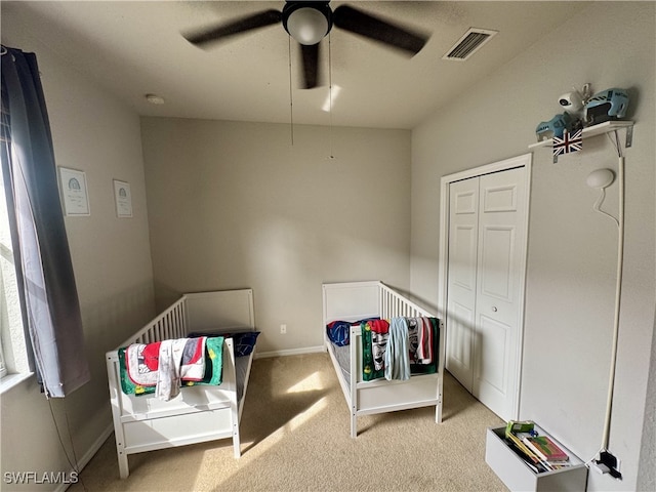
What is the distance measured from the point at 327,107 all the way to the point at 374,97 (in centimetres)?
45

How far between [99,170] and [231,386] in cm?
185

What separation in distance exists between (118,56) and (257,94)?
926 mm

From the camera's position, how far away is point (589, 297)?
1.42 metres

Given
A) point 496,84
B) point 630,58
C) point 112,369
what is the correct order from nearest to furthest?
point 630,58, point 112,369, point 496,84

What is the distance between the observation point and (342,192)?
3.08 meters

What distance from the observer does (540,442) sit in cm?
160

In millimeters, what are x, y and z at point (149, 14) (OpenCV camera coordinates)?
(-925, -1196, 1388)

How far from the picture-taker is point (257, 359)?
10.1ft

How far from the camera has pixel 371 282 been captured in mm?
3186

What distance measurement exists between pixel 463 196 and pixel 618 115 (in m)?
1.17

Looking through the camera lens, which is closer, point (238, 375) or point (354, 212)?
point (238, 375)

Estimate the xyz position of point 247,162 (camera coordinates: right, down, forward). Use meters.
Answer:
(-0.86, -0.89, 2.86)

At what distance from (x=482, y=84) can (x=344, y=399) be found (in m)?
2.79

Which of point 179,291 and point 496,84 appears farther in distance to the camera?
point 179,291

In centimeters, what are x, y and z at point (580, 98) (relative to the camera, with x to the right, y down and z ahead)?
(129, -75, 137)

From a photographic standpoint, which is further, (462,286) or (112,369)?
(462,286)

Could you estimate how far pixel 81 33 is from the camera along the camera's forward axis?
1.50 meters

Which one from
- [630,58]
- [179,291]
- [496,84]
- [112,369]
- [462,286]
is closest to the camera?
[630,58]

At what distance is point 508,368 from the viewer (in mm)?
1960

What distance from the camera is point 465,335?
2420mm

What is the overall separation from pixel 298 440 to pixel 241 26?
248cm

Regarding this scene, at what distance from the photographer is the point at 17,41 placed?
55.7 inches
